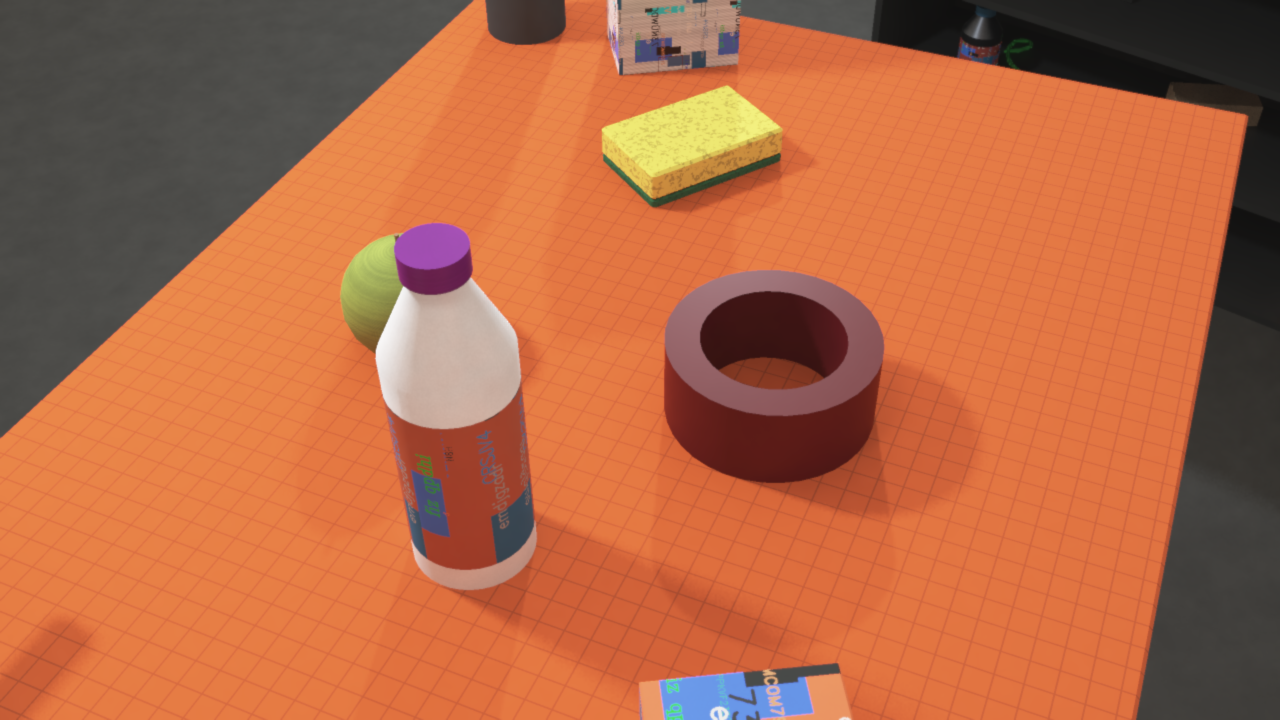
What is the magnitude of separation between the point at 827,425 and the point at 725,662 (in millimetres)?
130

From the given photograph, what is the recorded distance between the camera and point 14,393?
6.175 feet

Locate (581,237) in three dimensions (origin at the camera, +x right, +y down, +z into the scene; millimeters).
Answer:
(-36, -76, 834)

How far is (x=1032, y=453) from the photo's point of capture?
695mm

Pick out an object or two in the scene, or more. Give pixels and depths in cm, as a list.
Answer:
- sponge (691, 145): 86.1 cm

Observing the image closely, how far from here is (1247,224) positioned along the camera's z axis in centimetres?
211.5

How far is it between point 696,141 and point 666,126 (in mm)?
26

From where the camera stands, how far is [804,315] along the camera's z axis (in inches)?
28.46

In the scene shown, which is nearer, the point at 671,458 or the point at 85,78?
the point at 671,458

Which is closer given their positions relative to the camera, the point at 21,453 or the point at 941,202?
the point at 21,453

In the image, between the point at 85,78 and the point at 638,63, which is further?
the point at 85,78

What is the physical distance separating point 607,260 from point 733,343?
0.118 metres

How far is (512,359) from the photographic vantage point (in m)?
0.564

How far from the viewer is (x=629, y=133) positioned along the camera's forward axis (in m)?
0.872

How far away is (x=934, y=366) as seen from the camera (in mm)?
744

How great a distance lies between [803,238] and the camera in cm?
83.1

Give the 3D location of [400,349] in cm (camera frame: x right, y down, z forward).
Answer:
(-9.8, -0.4, 54.9)

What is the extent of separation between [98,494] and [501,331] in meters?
0.260
